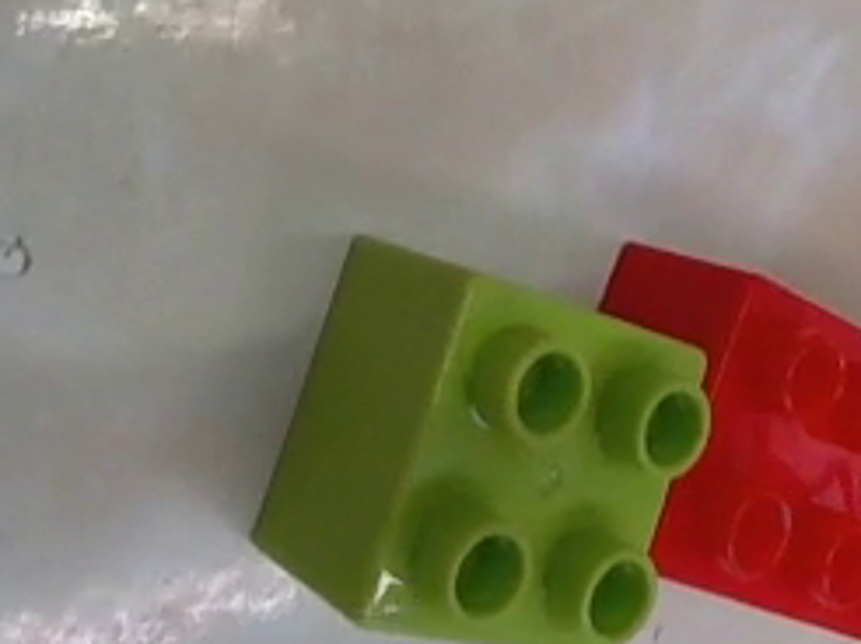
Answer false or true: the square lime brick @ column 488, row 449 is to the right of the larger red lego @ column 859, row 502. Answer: false
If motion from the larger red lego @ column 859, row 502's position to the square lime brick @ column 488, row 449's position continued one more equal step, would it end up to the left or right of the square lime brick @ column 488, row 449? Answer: left
